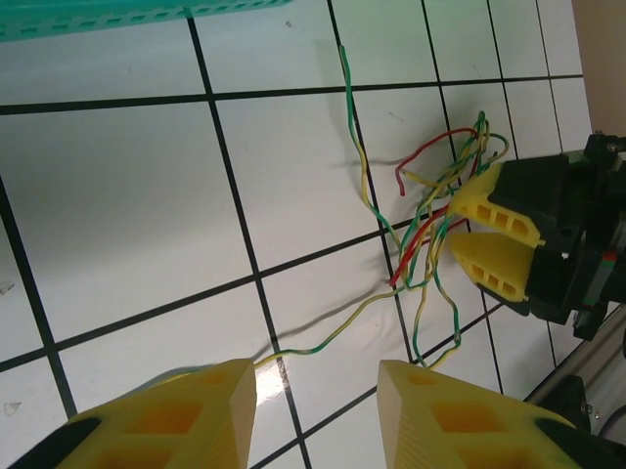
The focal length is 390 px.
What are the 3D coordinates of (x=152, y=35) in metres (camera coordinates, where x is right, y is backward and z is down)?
(-0.079, -0.190, -0.100)

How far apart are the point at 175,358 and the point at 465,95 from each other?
308 millimetres

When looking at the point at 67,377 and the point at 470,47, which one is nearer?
the point at 67,377

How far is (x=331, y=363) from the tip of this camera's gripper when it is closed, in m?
0.154

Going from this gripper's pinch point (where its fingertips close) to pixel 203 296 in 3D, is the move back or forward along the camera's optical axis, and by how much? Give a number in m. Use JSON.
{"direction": "forward", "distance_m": 0.105}

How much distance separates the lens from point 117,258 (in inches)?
6.97

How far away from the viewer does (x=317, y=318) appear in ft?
0.778

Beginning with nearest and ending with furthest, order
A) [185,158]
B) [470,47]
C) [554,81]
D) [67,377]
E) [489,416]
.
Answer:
1. [489,416]
2. [67,377]
3. [185,158]
4. [470,47]
5. [554,81]

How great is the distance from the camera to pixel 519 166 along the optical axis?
0.231 metres

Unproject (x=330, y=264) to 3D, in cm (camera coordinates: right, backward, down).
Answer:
(1.2, -24.4, 1.7)

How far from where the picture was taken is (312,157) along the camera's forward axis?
241 mm

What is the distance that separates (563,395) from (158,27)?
0.469m

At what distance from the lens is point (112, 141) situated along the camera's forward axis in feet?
0.585

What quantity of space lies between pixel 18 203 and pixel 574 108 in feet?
1.796

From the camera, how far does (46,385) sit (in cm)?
16.0

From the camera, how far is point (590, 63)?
50.2cm

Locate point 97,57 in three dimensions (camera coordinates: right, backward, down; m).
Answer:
(-0.098, -0.176, -0.083)

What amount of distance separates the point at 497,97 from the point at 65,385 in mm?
397

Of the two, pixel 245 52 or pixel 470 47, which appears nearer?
pixel 245 52

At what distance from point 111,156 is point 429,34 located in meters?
0.265

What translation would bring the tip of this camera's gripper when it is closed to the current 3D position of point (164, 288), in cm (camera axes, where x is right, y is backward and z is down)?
(-7.3, -9.4, -0.9)

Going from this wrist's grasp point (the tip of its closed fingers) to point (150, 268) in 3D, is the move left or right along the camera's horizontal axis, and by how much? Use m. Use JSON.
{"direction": "left", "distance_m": 0.079}

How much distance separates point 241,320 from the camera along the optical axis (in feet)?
0.687

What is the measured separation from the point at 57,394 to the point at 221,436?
13.8cm

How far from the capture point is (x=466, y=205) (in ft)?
0.795

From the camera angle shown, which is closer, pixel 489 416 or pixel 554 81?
pixel 489 416

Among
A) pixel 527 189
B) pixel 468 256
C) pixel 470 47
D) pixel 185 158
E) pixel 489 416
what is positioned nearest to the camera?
pixel 489 416
